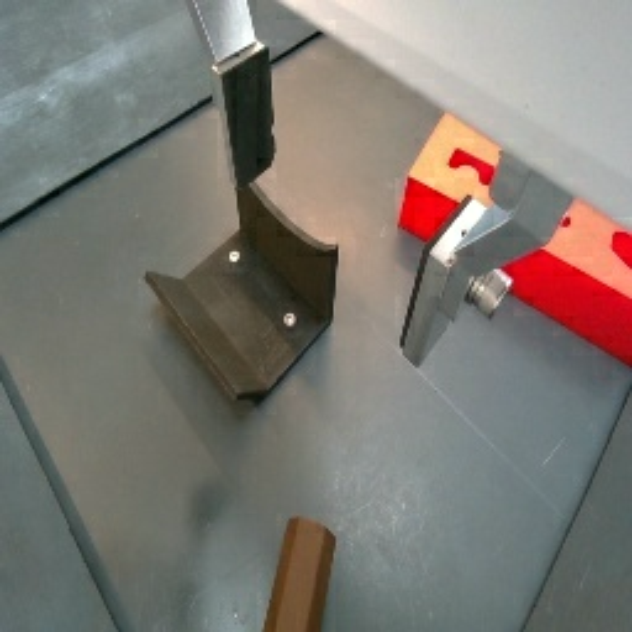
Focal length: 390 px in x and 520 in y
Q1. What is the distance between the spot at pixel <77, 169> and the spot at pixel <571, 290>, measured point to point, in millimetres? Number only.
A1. 492

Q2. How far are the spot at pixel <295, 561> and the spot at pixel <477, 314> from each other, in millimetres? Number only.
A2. 230

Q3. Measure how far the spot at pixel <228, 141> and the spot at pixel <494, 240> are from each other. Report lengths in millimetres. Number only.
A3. 113

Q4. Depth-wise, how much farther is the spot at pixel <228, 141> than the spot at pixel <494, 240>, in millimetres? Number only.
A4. 69

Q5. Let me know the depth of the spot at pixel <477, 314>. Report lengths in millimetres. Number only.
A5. 350

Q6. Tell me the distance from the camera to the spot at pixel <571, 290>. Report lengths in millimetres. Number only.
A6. 324

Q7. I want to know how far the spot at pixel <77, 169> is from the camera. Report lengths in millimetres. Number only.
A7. 413

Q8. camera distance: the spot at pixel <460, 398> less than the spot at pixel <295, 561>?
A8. No

